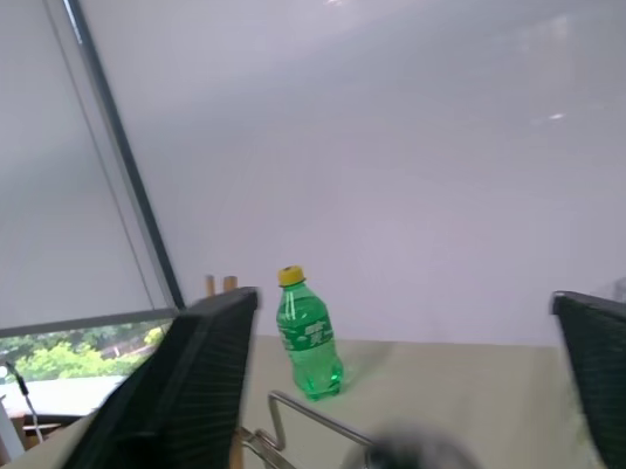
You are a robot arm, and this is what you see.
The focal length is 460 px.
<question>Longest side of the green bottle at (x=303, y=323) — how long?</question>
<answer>17.0cm</answer>
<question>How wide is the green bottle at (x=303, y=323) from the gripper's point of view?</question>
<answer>6.3cm</answer>
